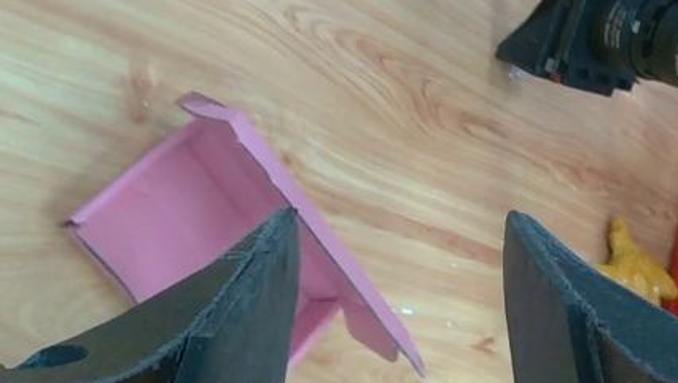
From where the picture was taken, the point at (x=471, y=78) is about 0.519m away.
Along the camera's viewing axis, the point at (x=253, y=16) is 0.415m out.
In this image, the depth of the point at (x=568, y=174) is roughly 0.571m.
